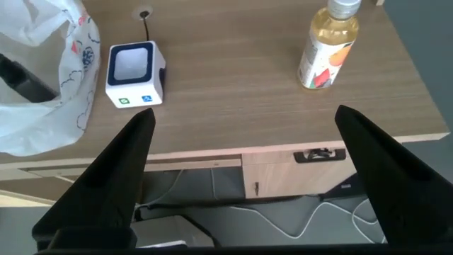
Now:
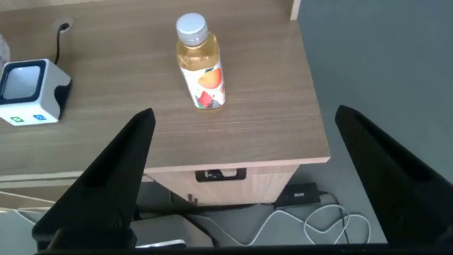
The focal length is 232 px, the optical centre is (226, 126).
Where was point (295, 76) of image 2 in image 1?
[394, 58]
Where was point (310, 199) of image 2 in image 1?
[358, 190]
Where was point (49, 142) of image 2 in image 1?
[158, 123]
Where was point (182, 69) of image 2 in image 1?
[320, 43]
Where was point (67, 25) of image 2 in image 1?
[147, 13]
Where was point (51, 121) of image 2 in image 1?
[155, 103]
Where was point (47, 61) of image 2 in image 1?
[153, 43]
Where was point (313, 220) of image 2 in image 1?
[361, 211]
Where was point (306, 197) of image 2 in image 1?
[353, 188]
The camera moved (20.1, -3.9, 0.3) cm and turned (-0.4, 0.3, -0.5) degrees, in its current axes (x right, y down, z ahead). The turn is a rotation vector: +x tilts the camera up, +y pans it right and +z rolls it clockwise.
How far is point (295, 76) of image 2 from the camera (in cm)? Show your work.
Match in image 1: (394, 58)
Lens distortion: small
Corrected for the turn = (394, 58) rotated by (0.4, -0.3, 0.5) degrees = (393, 58)
Parallax in x = 393 - 295 = 98 px
Pixels from centre = 393 - 226 = 167 px
Depth = (focal length × move right - pixels from centre × move ahead) / parallax = (232 × 20.1 - 167 × 0.3) / 98 = (4663.2 - 50.1) / 98 = 4613.1 / 98 = 47.1 cm
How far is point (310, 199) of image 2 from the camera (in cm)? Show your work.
Match in image 1: (358, 190)
Lens distortion: small
Corrected for the turn = (358, 190) rotated by (0.4, -0.3, 0.5) degrees = (356, 189)
Parallax in x = 356 - 310 = 46 px
Pixels from centre = 356 - 226 = 130 px
Depth = (focal length × move right - pixels from centre × move ahead) / parallax = (232 × 20.1 - 130 × 0.3) / 46 = (4663.2 - 39) / 46 = 4624.2 / 46 = 100.5 cm
